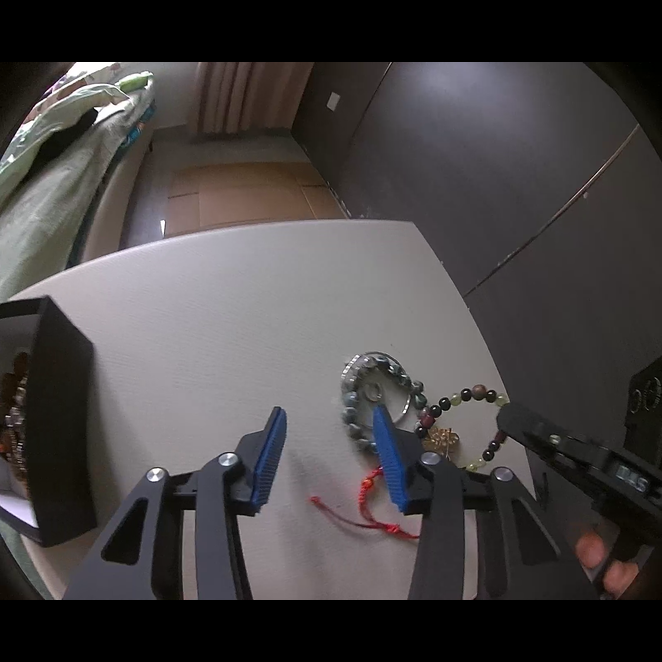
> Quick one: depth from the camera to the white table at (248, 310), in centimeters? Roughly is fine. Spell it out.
Fifteen centimetres
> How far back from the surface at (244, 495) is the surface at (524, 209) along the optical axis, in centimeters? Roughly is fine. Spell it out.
Twenty-nine centimetres
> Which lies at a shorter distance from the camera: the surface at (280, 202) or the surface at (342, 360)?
The surface at (342, 360)
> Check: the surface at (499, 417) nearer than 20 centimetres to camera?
Yes
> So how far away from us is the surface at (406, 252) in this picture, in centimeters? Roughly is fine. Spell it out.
Twenty-two centimetres
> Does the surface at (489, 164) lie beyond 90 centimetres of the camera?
No
